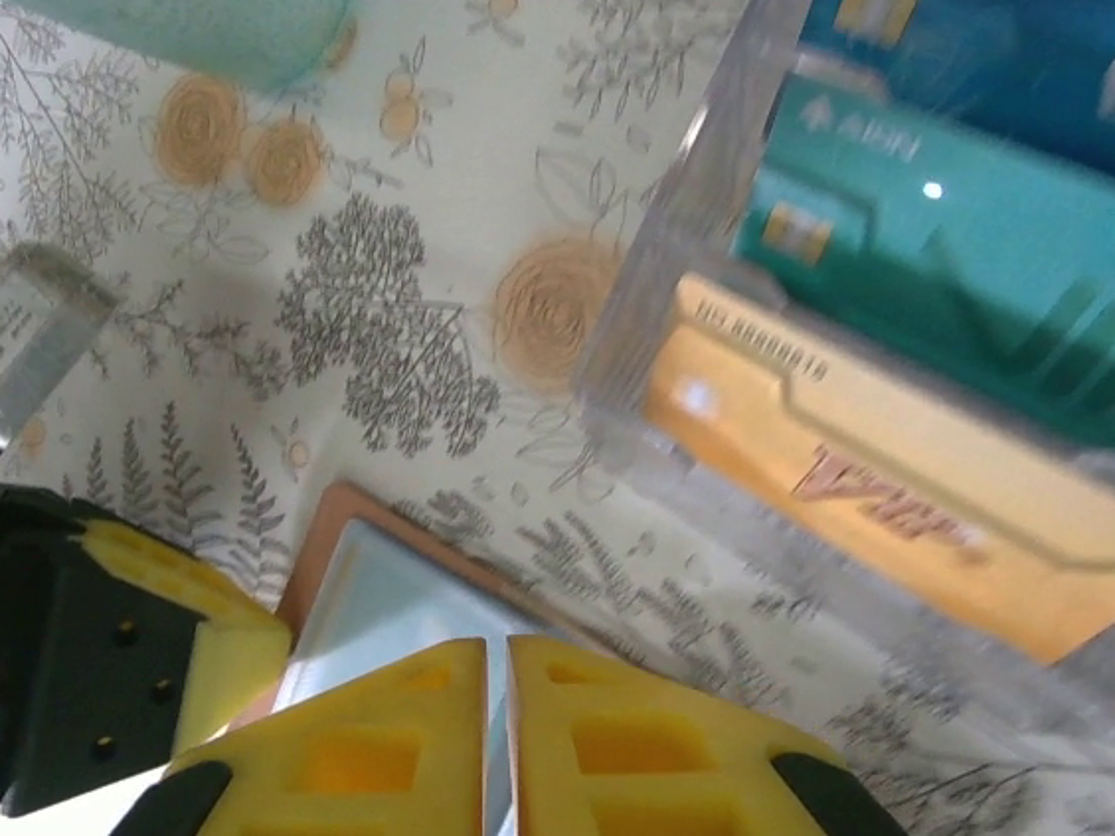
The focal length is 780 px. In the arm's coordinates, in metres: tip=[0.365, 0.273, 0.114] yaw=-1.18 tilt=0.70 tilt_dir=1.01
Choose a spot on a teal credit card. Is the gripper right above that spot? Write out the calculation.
Teal credit card: at (959, 244)
Spot straight below the gripper: (676, 573)
Error right in the image ≈ 0.057 m
Error up in the image ≈ 0.059 m
Image right, in the arm's axes = (cos(yaw), sin(yaw)) = (cos(-1.18), sin(-1.18)) = (0.381, -0.925)
Image up, in the arm's axes = (-sin(yaw), cos(yaw)) = (0.925, 0.381)
Move = error right * image right + error up * image up = 0.057 * (0.381, -0.925) + 0.059 * (0.925, 0.381) = (0.076, -0.030) m
New position = tip + move = (0.365, 0.273) + (0.076, -0.030) = (0.441, 0.243) m
Length of the move = sqrt(0.076^2 + (-0.030)^2) = 0.082 m
Lined up (within 0.02 m)? 0.082 >= 0.02, so no
